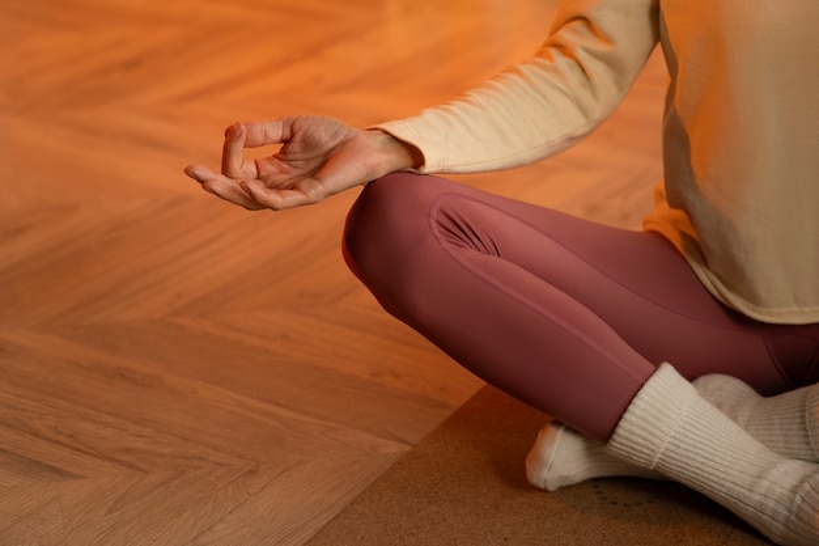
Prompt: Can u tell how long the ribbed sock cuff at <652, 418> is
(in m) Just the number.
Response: 0.1

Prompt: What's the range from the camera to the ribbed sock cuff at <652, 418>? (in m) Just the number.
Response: 1.8

